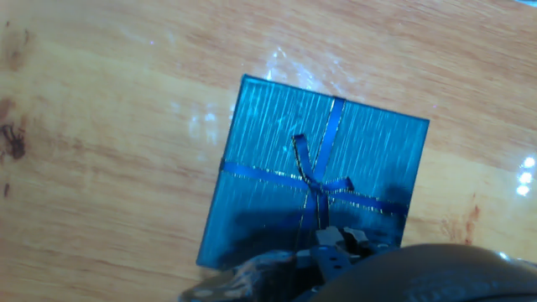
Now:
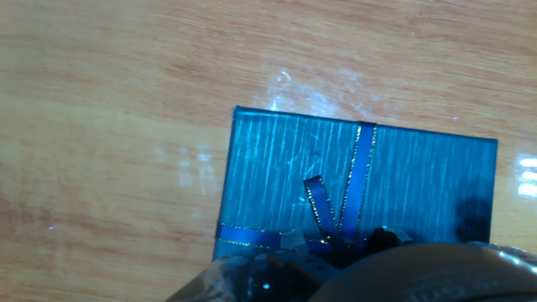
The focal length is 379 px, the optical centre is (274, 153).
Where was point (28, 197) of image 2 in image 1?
[64, 128]
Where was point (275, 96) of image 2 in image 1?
[272, 69]
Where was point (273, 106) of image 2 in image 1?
[270, 77]
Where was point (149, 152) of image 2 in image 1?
[167, 102]
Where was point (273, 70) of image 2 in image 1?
[273, 47]
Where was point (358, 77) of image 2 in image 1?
[339, 61]
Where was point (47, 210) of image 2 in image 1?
[80, 141]
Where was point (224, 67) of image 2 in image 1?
[233, 40]
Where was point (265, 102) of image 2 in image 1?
[264, 73]
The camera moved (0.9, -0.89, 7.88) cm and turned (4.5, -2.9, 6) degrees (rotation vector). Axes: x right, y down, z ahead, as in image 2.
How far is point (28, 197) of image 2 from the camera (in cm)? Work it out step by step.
Match in image 1: (64, 128)
Lens distortion: small
With the camera's turn undone = (64, 128) rotated by (-4.5, 2.9, -6) degrees = (88, 179)
Parallax in x = 88 − 28 = 60 px
Pixels from centre = 88 − 274 = -186 px
Depth = (focal length × move right − pixels from centre × move ahead) / parallax = (379 × 0.9 − (-186) × 7.88) / 60 = (341.1 − (-1465.68)) / 60 = 1806.78 / 60 = 30.1 cm
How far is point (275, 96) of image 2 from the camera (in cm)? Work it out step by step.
Match in image 1: (272, 69)
Lens distortion: small
With the camera's turn undone = (272, 69) rotated by (-4.5, 2.9, -6) degrees = (284, 99)
Parallax in x = 284 − 275 = 9 px, too small to triangulate
Depth ≈ 29.6 cm
